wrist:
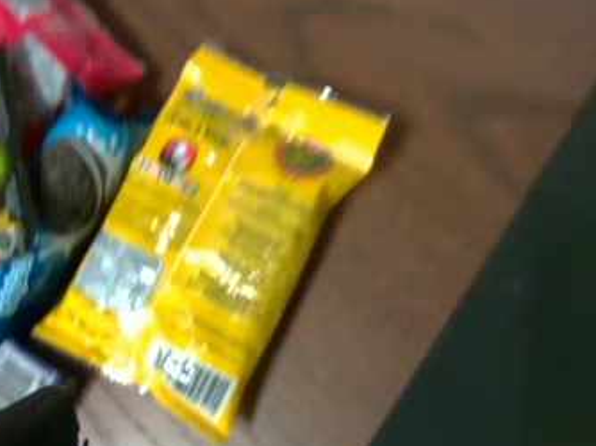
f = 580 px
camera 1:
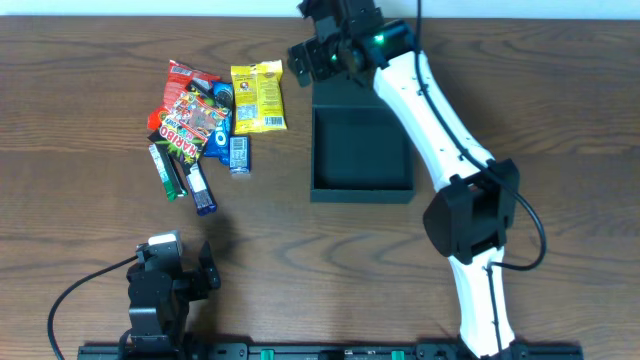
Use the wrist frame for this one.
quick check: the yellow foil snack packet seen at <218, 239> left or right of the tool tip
left
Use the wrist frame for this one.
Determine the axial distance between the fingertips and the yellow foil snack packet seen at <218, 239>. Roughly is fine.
approximately 0.17 m
